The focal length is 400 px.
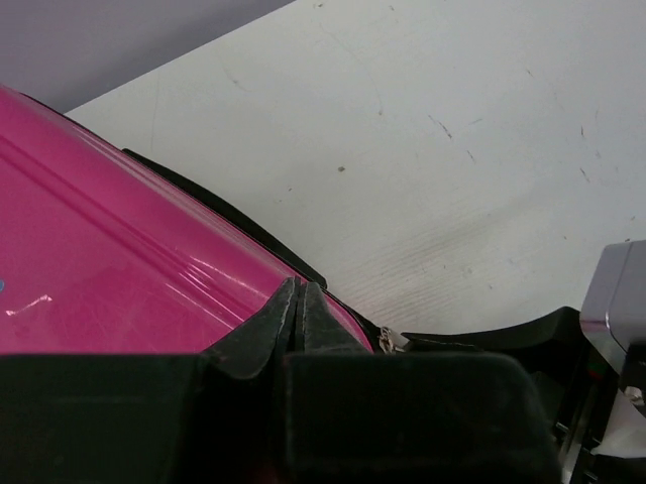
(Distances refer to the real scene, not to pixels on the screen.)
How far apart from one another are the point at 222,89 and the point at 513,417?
18.04 inches

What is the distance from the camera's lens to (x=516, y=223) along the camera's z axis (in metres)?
0.363

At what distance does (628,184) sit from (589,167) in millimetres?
35

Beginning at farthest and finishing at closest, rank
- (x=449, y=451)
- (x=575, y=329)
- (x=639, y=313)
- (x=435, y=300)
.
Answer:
(x=435, y=300) → (x=575, y=329) → (x=639, y=313) → (x=449, y=451)

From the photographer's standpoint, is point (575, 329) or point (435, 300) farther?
point (435, 300)

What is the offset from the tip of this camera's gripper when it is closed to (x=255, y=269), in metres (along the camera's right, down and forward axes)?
(-0.024, -0.005, 0.050)

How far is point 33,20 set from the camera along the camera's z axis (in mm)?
372

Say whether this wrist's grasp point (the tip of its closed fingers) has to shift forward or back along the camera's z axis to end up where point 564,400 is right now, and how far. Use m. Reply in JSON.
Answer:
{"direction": "forward", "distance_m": 0.025}

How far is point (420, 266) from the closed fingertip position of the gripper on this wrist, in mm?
239

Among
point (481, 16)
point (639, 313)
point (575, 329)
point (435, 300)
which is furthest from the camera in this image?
point (481, 16)

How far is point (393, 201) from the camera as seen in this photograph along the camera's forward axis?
382 mm

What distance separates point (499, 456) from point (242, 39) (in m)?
0.492

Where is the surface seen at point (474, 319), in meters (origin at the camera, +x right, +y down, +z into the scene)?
(0.141, 0.065, 0.349)

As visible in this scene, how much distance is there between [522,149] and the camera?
377 millimetres

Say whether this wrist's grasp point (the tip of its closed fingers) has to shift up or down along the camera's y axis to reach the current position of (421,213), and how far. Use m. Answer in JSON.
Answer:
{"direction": "up", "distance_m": 0.048}

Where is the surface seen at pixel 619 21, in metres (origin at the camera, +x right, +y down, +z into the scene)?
(0.304, -0.224, 0.393)

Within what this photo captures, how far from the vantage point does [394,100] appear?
1.327 ft

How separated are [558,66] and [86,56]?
49.7 centimetres

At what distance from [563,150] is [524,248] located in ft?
0.343

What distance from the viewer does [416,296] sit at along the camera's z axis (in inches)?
14.17

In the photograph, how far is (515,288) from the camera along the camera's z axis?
13.78 inches

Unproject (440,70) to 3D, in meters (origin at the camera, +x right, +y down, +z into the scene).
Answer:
(0.129, -0.181, 0.406)

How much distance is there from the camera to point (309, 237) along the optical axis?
0.385m

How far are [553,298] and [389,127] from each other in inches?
8.68

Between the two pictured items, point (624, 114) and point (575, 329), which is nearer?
point (575, 329)

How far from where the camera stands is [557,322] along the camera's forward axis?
18.1 centimetres

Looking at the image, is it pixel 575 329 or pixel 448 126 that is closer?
pixel 575 329
